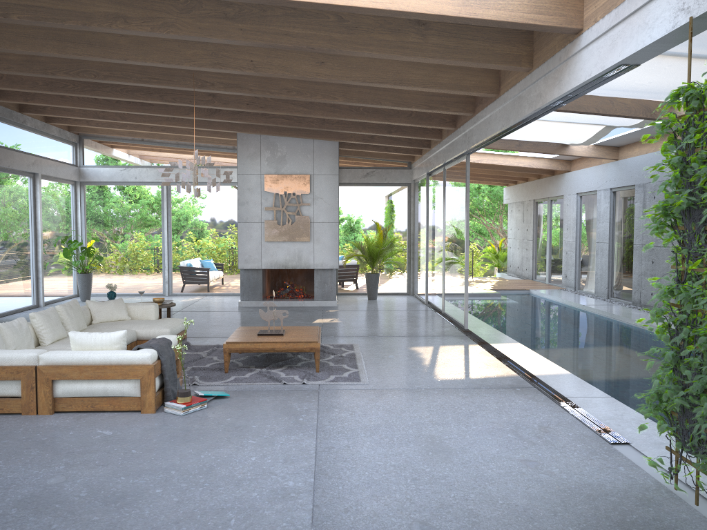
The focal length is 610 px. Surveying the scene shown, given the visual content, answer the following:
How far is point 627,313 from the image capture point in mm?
11389

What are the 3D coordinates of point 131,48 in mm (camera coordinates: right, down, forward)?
(-2512, -2449, 6928)

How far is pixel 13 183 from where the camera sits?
1146cm

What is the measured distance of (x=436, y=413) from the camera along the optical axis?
5.24 meters

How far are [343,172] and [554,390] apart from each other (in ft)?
31.0

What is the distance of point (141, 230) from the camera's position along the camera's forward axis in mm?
14393

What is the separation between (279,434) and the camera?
15.4 ft

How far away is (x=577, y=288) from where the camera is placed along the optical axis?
50.9ft

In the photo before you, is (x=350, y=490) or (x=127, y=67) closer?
(x=350, y=490)

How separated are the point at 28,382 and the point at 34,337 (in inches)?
66.0

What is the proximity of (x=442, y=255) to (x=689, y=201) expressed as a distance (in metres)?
8.17

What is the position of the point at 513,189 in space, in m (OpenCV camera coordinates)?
(5.40, -2.55, 20.69)

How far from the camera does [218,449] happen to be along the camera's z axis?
4362 millimetres

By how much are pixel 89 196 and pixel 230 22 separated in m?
9.88

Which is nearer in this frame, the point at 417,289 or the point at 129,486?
the point at 129,486

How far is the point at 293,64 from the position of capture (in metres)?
7.02

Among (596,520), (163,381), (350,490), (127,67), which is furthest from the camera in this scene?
(127,67)

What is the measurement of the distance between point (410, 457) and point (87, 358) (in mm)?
2871

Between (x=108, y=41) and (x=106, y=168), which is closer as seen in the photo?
(x=108, y=41)

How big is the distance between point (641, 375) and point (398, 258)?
25.3 ft

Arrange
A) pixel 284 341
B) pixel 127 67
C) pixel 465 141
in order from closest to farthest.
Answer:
1. pixel 284 341
2. pixel 127 67
3. pixel 465 141

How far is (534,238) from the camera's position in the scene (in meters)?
18.7

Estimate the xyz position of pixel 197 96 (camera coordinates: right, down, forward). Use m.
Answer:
(-2.36, -2.55, 9.29)
